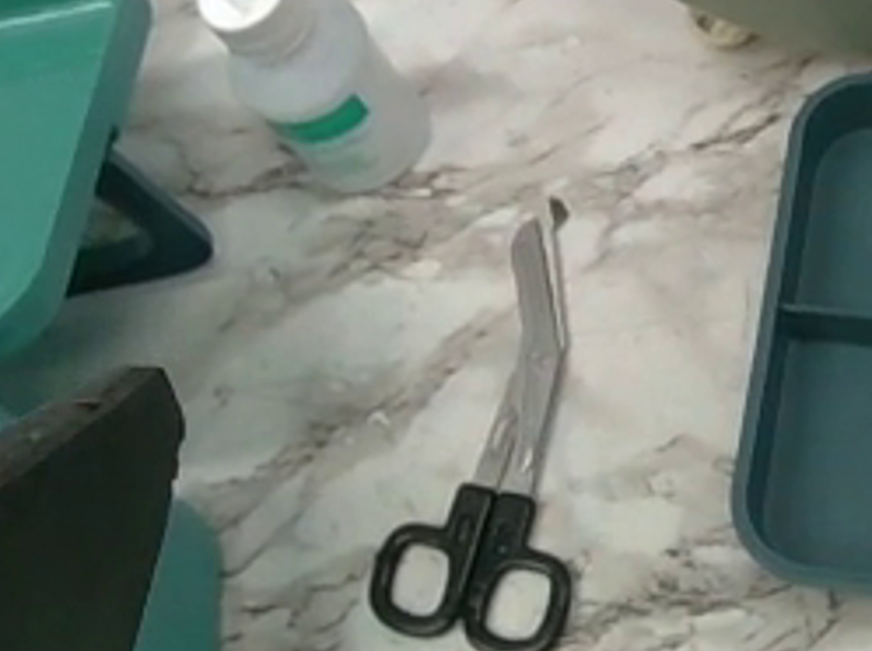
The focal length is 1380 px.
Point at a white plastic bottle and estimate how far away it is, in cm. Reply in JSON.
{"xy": [309, 71], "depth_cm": 41.8}
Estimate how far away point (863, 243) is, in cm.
43.2
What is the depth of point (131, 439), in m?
0.136
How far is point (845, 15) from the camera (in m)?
0.414
